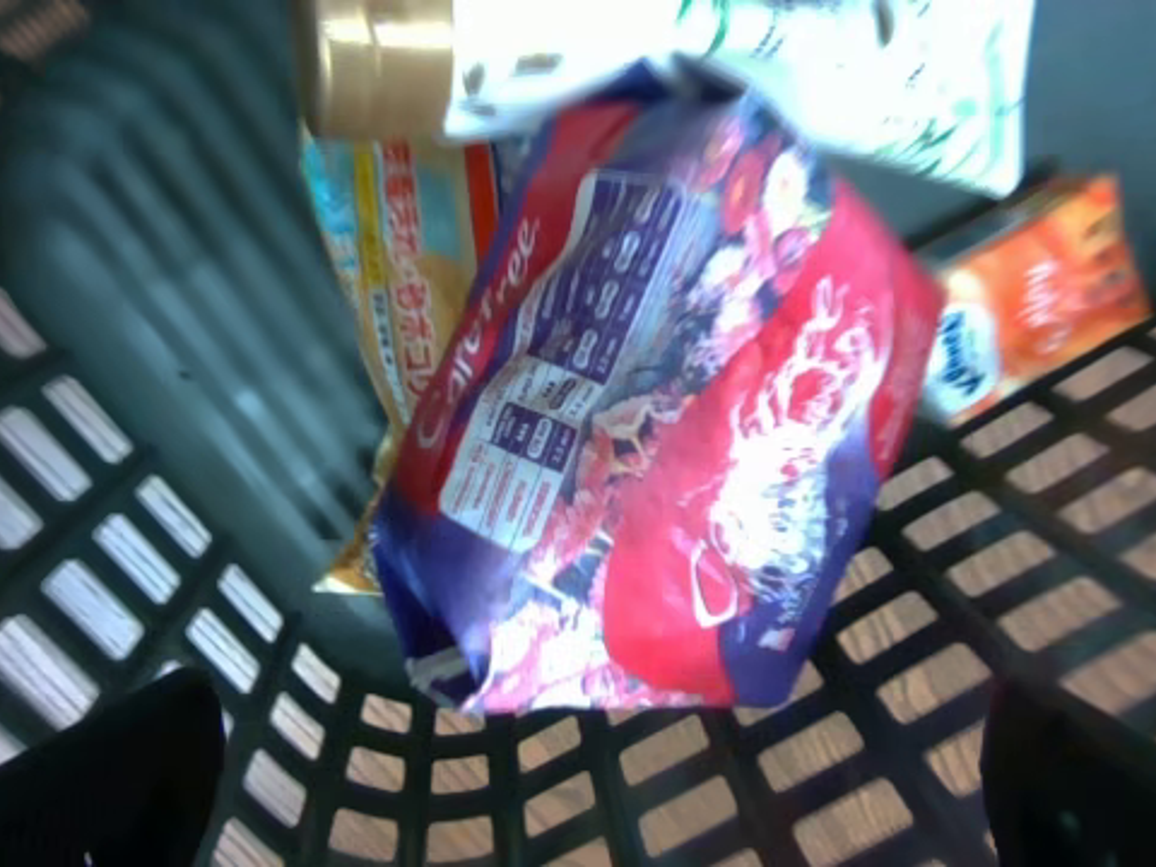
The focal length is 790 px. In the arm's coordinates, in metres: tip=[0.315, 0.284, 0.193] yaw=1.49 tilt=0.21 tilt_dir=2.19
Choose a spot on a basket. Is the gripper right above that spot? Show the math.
Basket: at (99, 422)
Spot straight below the gripper: (538, 528)
Offset right in the picture ≈ -0.114 m
Offset up in the picture ≈ -0.005 m (as if seen from straight overhead; perspective puts the point's pixel above the landing spot)
Picture right, in the arm's axes = (cos(yaw), sin(yaw)) = (cos(1.49), sin(1.49)) = (0.081, 0.997)
Picture up, in the arm's axes = (-sin(yaw), cos(yaw)) = (-0.997, 0.081)
Move = offset right * picture right + offset up * picture up = -0.114 * (0.081, 0.997) + (-0.005) * (-0.997, 0.081) = (-0.004, -0.114) m
Target = tip + move = (0.315, 0.284) + (-0.004, -0.114) = (0.311, 0.170) m
Length of the move = sqrt((-0.004)^2 + (-0.114)^2) = 0.114 m
Lined up (within 0.02 m)? 0.114 >= 0.02, so no
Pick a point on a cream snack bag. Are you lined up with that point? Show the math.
Cream snack bag: at (400, 193)
Spot straight below the gripper: (538, 528)
Offset right in the picture ≈ -0.026 m
Offset up in the picture ≈ 0.057 m
Picture right, in the arm's axes = (cos(yaw), sin(yaw)) = (cos(1.49), sin(1.49)) = (0.081, 0.997)
Picture up, in the arm's axes = (-sin(yaw), cos(yaw)) = (-0.997, 0.081)
Move = offset right * picture right + offset up * picture up = -0.026 * (0.081, 0.997) + 0.057 * (-0.997, 0.081) = (-0.059, -0.021) m
Target = tip + move = (0.315, 0.284) + (-0.059, -0.021) = (0.256, 0.263) m
Length of the move = sqrt((-0.059)^2 + (-0.021)^2) = 0.063 m
Lined up (within 0.02 m)? 0.063 >= 0.02, so no
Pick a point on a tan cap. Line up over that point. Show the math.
Tan cap: at (374, 44)
Spot straight below the gripper: (538, 528)
Offset right in the picture ≈ -0.027 m
Offset up in the picture ≈ 0.087 m
Picture right, in the arm's axes = (cos(yaw), sin(yaw)) = (cos(1.49), sin(1.49)) = (0.081, 0.997)
Picture up, in the arm's axes = (-sin(yaw), cos(yaw)) = (-0.997, 0.081)
Move = offset right * picture right + offset up * picture up = -0.027 * (0.081, 0.997) + 0.087 * (-0.997, 0.081) = (-0.089, -0.020) m
Target = tip + move = (0.315, 0.284) + (-0.089, -0.020) = (0.226, 0.264) m
Length of the move = sqrt((-0.089)^2 + (-0.020)^2) = 0.091 m
Lined up before moving (within 0.02 m)? 0.091 >= 0.02, so no
